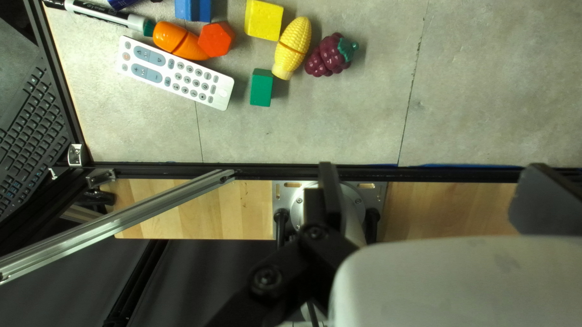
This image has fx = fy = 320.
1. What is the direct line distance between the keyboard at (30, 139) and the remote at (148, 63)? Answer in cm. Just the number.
39.8
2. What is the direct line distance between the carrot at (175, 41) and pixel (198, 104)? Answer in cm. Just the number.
9.6
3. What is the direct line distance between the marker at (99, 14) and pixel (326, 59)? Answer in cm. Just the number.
28.1
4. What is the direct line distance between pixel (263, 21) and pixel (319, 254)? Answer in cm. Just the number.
35.2
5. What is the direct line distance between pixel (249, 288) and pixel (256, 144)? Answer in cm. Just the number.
40.8
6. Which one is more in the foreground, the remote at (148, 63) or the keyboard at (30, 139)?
remote
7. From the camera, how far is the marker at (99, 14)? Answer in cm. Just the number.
39.3
